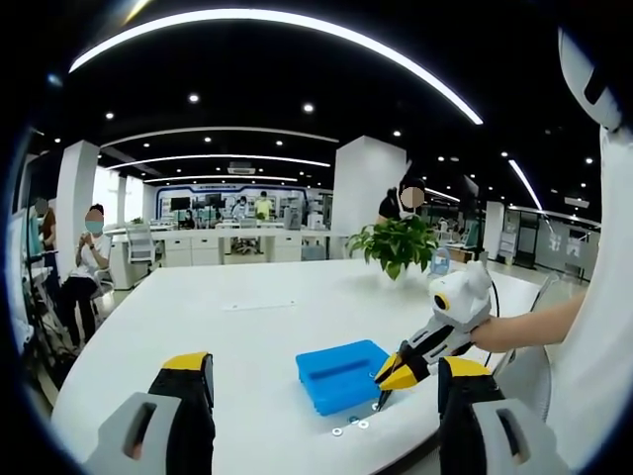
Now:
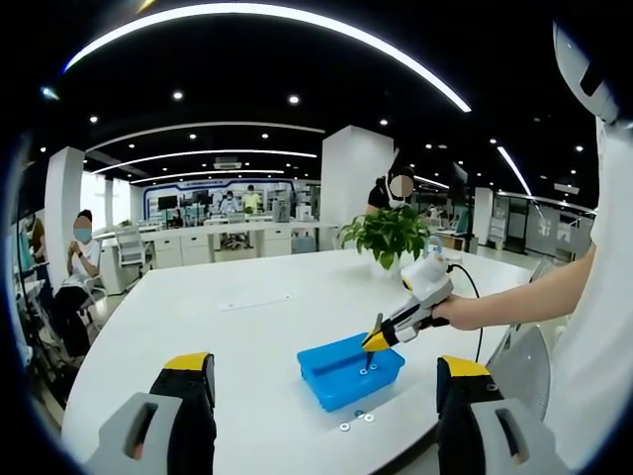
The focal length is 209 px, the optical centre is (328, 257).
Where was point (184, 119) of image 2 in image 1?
[199, 122]
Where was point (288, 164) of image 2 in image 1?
[301, 172]
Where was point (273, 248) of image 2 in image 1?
[283, 255]
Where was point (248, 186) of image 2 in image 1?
[261, 192]
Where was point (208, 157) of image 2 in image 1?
[222, 161]
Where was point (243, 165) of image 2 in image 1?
[257, 171]
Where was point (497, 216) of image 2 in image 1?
[507, 230]
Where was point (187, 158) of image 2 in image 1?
[201, 161]
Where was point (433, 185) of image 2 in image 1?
[445, 198]
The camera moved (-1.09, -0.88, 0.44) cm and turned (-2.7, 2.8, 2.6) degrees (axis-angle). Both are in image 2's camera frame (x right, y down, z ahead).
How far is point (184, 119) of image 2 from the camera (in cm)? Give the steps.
In image 1: (199, 122)
Lens distortion: too large to triangulate
Estimated depth ≈ 227.2 cm
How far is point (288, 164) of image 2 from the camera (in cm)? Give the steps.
In image 1: (301, 172)
Lens distortion: too large to triangulate
Estimated depth ≈ 530.7 cm
